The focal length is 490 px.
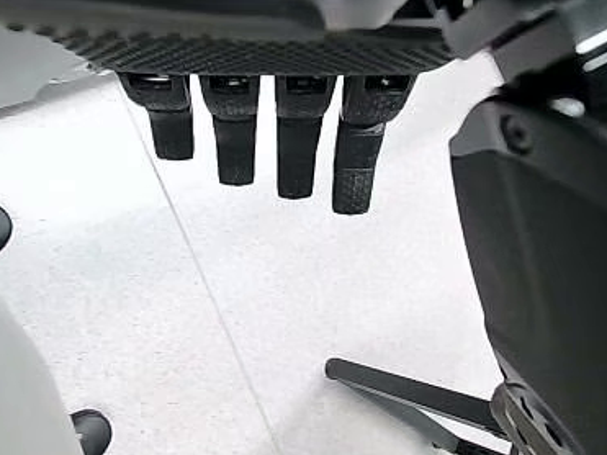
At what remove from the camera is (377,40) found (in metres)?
0.079

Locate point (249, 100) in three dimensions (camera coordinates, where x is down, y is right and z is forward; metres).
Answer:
(-0.035, -0.015, 0.134)

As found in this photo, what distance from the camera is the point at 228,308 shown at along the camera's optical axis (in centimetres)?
66.8

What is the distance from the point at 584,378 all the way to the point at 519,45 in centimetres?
4.4

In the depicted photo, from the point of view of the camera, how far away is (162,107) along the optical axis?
0.137 meters

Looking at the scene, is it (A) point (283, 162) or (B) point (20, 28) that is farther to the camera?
(A) point (283, 162)

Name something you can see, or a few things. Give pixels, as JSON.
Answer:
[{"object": "pale speckled floor", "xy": [233, 354]}]

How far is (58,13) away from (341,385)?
76.5 centimetres

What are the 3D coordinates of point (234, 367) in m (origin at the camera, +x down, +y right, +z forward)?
(0.189, -0.093, 0.666)

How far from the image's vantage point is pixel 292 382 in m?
0.718

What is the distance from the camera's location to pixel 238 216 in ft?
2.259

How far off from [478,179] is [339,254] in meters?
0.720

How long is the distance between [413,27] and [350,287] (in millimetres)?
739

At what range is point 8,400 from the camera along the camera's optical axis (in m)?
0.142

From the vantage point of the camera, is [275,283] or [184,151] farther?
[275,283]

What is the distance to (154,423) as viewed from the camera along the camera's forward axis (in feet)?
1.957

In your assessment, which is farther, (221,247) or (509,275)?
(221,247)

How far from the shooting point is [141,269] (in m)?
0.602
